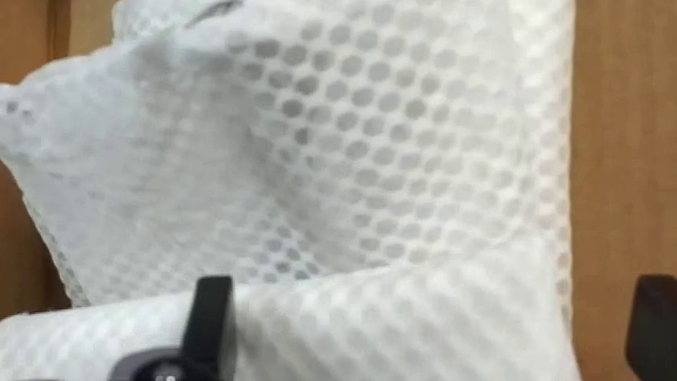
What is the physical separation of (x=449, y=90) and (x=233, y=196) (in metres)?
0.06

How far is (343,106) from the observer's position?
16.5 cm

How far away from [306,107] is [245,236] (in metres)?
0.04

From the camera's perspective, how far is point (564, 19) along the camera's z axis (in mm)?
187

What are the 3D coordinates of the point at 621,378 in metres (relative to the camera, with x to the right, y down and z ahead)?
(0.077, 0.051, 0.200)

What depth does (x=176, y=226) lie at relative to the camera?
0.634ft

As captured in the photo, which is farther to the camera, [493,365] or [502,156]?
[502,156]

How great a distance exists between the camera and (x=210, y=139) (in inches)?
6.96

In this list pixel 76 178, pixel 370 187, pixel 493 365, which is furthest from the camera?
pixel 76 178

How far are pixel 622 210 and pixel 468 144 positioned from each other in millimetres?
62

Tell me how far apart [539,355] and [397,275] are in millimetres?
33

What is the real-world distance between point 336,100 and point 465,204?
3.9cm

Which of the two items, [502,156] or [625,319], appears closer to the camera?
[502,156]

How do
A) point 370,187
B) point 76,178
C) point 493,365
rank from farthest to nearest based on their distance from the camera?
point 76,178 → point 370,187 → point 493,365

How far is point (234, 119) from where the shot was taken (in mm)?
171

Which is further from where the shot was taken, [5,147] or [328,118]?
[5,147]

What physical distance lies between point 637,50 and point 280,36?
0.11 metres

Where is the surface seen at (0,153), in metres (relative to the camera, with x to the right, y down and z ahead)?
(-0.093, -0.010, 0.198)

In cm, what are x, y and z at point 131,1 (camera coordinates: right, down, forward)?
(-6.8, -6.2, 24.1)

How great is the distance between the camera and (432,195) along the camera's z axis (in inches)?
6.72

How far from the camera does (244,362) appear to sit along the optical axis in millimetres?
160

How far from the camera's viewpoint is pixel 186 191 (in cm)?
18.7

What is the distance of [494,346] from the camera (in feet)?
0.49
